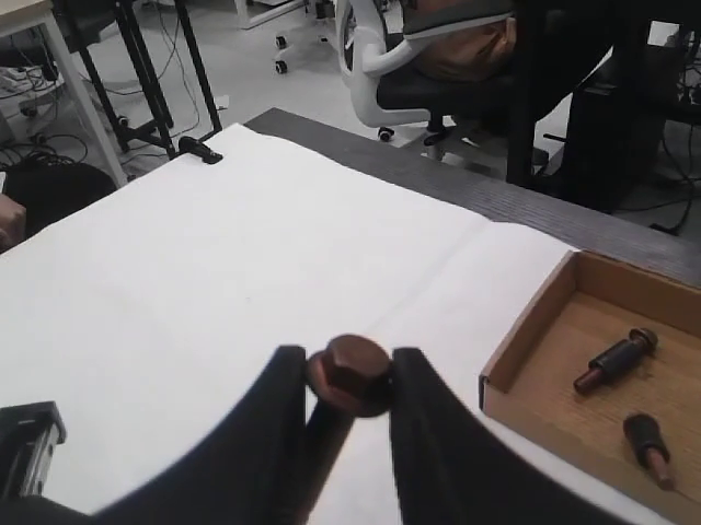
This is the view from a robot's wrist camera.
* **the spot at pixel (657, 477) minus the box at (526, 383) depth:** -9.4 centimeters
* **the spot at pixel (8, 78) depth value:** 280.9 centimeters
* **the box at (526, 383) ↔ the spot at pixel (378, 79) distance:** 122.2 centimeters
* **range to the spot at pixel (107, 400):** 42.8 centimeters
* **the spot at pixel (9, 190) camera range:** 104.4 centimeters
